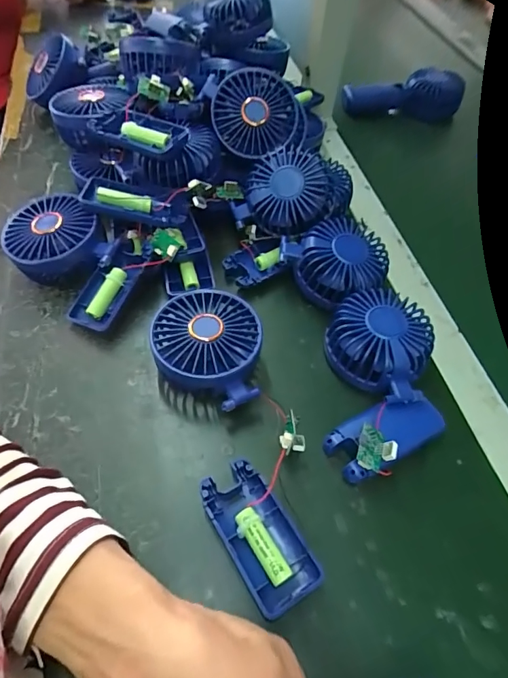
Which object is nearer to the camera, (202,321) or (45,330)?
(202,321)

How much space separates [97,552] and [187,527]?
0.089 meters

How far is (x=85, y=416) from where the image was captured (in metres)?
0.345

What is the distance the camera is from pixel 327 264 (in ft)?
1.286

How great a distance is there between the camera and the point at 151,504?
0.999ft

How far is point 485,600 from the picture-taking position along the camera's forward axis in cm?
28.4

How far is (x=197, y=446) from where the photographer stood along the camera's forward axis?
1.096 feet

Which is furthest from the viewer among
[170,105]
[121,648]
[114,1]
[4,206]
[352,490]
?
[114,1]

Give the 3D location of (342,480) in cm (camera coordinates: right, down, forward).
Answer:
(6.6, 10.6, 32.6)

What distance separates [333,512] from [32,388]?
25.5 cm

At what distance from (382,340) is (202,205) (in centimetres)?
21.1

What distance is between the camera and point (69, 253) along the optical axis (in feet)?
1.268

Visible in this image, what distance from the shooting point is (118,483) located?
1.028ft

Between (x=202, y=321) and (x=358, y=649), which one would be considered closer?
(x=358, y=649)

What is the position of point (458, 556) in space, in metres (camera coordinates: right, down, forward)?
(0.141, 0.149, 0.298)

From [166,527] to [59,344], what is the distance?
184 mm

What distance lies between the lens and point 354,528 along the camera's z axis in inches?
12.01

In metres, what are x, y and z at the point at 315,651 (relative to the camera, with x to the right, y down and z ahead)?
(0.037, 0.188, 0.262)

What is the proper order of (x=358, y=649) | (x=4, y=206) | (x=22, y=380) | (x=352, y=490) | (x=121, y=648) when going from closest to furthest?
(x=121, y=648) → (x=358, y=649) → (x=352, y=490) → (x=22, y=380) → (x=4, y=206)

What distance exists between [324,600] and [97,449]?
0.628 feet

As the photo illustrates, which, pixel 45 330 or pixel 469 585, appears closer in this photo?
pixel 469 585

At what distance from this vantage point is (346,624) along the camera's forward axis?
0.896ft

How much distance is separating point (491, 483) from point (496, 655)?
0.365ft
